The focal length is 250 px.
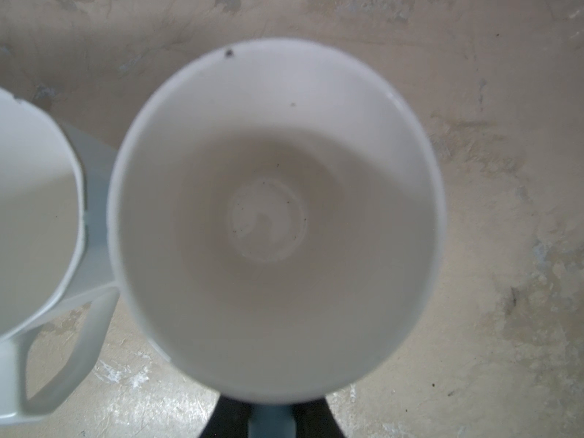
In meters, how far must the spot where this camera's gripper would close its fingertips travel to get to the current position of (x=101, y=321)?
0.105

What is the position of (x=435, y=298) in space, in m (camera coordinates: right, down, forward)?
(0.109, 0.057, 0.201)

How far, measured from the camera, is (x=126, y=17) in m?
0.186

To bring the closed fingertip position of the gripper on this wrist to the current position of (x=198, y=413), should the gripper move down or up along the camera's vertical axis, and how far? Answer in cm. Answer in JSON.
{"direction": "down", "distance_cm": 8.9}

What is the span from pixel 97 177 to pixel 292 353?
8.6cm

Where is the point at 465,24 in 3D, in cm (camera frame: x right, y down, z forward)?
(13.9, -14.8, 21.1)

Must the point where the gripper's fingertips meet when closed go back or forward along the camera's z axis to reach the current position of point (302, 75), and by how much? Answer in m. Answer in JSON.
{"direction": "back", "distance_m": 0.033}

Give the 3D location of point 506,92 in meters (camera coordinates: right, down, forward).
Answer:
(0.170, -0.095, 0.212)

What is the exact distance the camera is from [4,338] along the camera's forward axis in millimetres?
73

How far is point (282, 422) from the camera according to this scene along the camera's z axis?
61 millimetres

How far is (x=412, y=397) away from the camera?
0.650ft

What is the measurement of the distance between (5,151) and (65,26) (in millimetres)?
156

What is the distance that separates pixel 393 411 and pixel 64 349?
10.11 inches

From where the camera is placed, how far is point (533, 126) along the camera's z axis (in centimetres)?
21.3

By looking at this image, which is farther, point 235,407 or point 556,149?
point 556,149

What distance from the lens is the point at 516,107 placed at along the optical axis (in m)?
0.212

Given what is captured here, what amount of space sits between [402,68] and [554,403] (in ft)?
0.881

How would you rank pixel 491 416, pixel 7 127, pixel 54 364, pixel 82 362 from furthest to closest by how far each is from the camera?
pixel 491 416
pixel 54 364
pixel 82 362
pixel 7 127

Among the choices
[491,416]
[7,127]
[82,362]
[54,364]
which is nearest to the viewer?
[7,127]

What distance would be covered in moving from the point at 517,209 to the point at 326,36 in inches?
7.79

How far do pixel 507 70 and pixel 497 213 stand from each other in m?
0.108

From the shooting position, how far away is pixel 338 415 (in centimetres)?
19.3

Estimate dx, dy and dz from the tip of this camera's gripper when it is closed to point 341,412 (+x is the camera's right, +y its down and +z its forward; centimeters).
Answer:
(4.6, 8.8, 9.8)

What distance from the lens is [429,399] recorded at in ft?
0.654

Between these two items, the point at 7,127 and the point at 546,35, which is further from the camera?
the point at 546,35

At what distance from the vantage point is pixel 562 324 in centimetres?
21.0

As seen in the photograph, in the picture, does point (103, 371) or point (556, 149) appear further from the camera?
point (556, 149)
